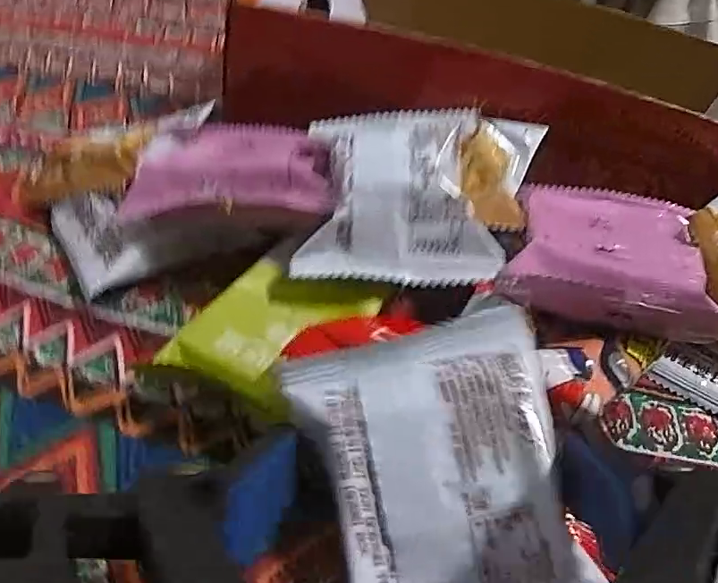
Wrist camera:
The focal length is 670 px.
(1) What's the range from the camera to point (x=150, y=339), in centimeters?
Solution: Approximately 20.8 cm.
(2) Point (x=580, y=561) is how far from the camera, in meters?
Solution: Point (x=580, y=561) sits about 0.137 m away.
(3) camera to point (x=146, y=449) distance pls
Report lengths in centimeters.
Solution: That's 17.5 cm.
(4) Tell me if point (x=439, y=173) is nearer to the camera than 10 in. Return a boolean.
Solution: True
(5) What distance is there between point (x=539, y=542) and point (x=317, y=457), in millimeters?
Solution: Around 55 mm.
